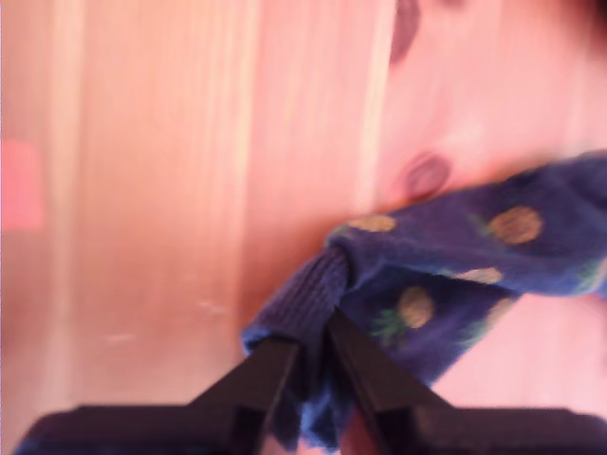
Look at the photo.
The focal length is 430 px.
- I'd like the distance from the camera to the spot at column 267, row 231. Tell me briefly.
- 13.9 centimeters, roughly.
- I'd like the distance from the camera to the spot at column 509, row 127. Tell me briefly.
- 17.9 centimeters, roughly.
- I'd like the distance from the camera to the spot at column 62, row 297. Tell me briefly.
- 11.7 centimeters, roughly.
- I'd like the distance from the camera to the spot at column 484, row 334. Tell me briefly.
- 15.9 centimeters, roughly.
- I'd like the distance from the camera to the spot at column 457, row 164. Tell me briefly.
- 16.9 centimeters, roughly.
